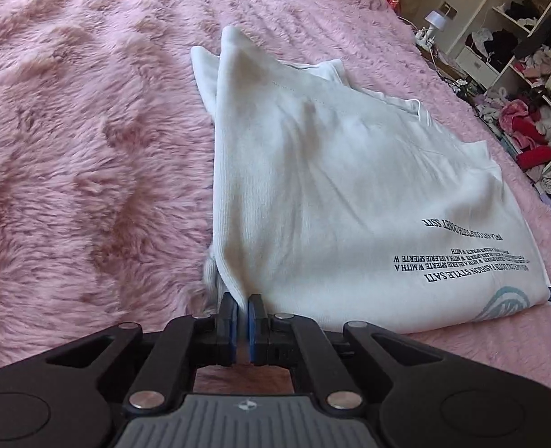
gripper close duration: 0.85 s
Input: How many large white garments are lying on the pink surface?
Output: Just one
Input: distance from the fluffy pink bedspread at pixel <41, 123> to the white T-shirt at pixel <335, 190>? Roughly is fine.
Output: 0.19 m.
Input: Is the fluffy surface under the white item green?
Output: No, it's pink.
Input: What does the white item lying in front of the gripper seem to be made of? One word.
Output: Fabric
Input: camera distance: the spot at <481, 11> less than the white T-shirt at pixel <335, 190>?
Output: Nope.
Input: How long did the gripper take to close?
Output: The gripper took 0.85 s to close.
